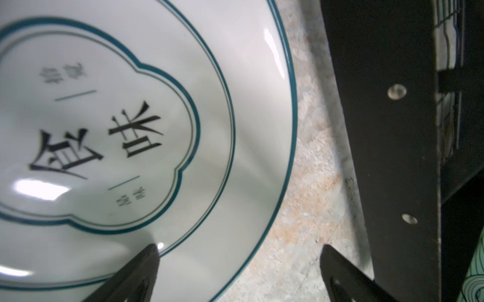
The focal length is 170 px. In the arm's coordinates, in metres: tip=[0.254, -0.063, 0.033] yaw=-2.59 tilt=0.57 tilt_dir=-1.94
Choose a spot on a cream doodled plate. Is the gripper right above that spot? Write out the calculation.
Cream doodled plate: at (148, 120)
Where the gripper would land: (217, 226)
Error right in the image ~ -0.039 m
Error up in the image ~ 0.069 m
Image right, in the arm's axes = (cos(yaw), sin(yaw)) = (cos(-2.59), sin(-2.59)) = (-0.852, -0.524)
Image up, in the arm's axes = (-sin(yaw), cos(yaw)) = (0.524, -0.852)
Move = error right * image right + error up * image up = -0.039 * (-0.852, -0.524) + 0.069 * (0.524, -0.852) = (0.069, -0.038) m
Target = tip + move = (0.254, -0.063) + (0.069, -0.038) = (0.323, -0.101) m
Length of the move = sqrt(0.069**2 + (-0.038)**2) = 0.079 m
Lined up (within 0.02 m)? 0.079 >= 0.02, so no
